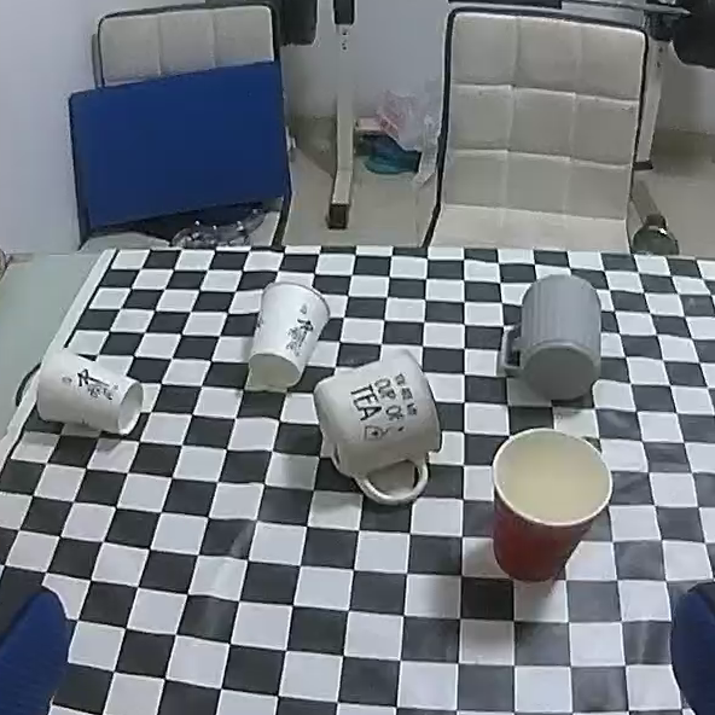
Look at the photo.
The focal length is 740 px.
(1) To bring the blue chair at pixel (x=179, y=144) into the middle of the view after focusing on the red paper cup, should I tell the operator to pan right or left?
Solution: left
(2) If the camera faces along -z, as in OpenGL, which would have the larger z coordinate, the grey mug or the blue chair at pixel (x=179, y=144)?
Solution: the grey mug
(3) If the image were mirrored left to right before planning, on which side, left or right, would the blue chair at pixel (x=179, y=144) appear?
Solution: right
(4) Sorting the blue chair at pixel (x=179, y=144) and the grey mug by pixel row counted from the top, smallest first, which ends up first in the list: the grey mug or the blue chair at pixel (x=179, y=144)?
Solution: the blue chair
(5) If the left and right halves of the photo were swapped, would the grey mug end up in the right half?
Solution: no
